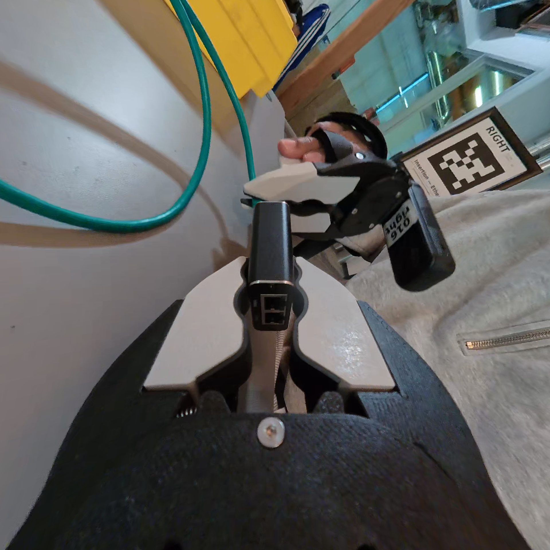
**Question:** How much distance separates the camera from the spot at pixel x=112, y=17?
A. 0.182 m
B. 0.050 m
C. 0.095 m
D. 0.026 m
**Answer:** A.

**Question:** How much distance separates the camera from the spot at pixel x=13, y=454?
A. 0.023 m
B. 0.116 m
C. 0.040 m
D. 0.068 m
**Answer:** D.

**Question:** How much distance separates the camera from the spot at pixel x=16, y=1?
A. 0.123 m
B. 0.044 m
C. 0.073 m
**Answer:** A.

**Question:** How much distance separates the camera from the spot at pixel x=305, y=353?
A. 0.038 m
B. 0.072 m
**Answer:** B.

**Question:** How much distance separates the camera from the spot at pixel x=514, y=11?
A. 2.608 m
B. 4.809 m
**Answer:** A.

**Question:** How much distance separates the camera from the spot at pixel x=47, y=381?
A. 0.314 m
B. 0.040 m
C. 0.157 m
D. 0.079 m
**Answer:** D.

